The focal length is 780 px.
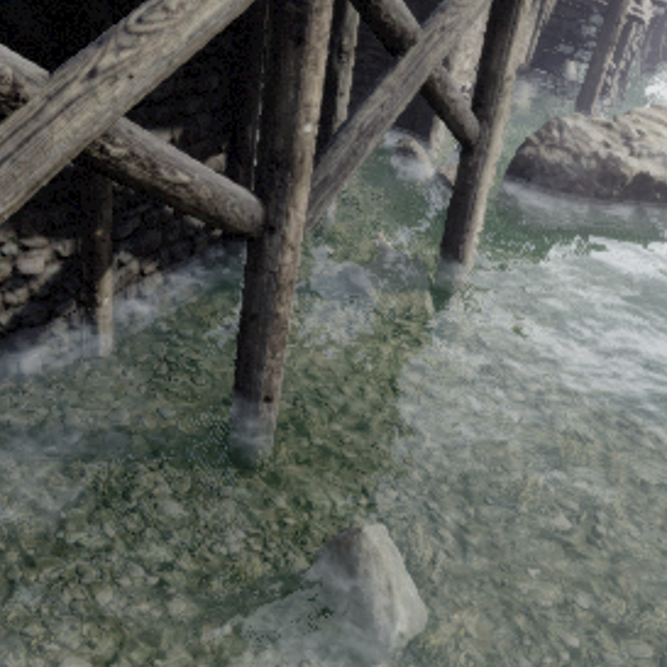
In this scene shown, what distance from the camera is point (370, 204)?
13329 mm

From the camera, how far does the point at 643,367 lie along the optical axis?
10.8 metres

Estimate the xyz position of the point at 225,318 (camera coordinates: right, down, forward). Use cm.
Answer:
(-130, -12, 939)

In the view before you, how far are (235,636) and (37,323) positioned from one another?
368 centimetres

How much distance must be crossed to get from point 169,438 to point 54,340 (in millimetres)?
1568

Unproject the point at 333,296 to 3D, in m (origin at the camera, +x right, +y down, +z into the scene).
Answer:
(-0.03, -0.41, 10.47)

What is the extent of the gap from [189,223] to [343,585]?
4953mm

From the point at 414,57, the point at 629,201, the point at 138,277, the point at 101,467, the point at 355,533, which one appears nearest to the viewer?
the point at 355,533

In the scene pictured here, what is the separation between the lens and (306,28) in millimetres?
5762

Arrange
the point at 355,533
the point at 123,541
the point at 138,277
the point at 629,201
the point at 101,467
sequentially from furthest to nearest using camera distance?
the point at 629,201 → the point at 138,277 → the point at 101,467 → the point at 123,541 → the point at 355,533

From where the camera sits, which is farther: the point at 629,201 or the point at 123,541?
the point at 629,201

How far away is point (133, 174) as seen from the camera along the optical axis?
15.8 ft

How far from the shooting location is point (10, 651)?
486 centimetres

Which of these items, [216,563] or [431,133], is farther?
[431,133]

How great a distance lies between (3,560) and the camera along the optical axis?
5598 mm

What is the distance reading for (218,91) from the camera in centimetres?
887

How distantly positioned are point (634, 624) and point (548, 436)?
2.68 meters

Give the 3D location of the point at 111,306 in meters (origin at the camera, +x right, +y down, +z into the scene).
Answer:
(-2.33, -0.24, 8.15)

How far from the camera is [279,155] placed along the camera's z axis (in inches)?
241

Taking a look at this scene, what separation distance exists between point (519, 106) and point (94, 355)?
15.3 m

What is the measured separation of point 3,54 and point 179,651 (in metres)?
3.86

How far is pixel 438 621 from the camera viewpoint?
6106 millimetres

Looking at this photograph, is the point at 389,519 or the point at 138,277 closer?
the point at 389,519
